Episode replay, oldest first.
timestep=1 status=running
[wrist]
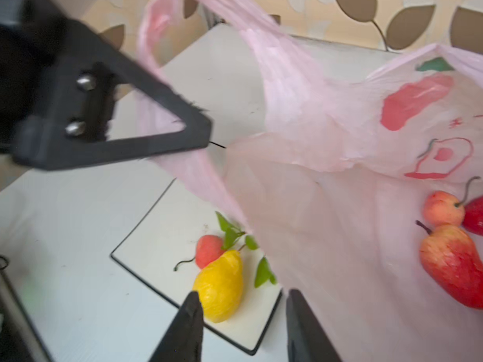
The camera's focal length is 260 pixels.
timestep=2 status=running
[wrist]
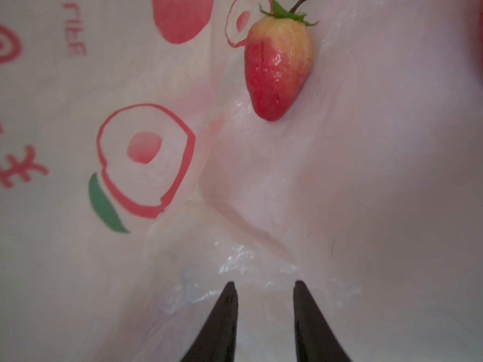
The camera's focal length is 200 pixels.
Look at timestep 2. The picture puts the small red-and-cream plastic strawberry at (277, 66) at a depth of 14 centimetres.
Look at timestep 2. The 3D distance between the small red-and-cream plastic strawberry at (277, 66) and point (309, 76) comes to 4 centimetres.
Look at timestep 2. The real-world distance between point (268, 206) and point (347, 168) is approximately 7 centimetres.
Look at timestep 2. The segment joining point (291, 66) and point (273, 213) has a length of 11 centimetres.
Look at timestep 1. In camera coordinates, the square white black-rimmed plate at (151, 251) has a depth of 37 centimetres.
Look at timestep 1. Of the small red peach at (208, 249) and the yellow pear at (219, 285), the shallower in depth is the yellow pear.
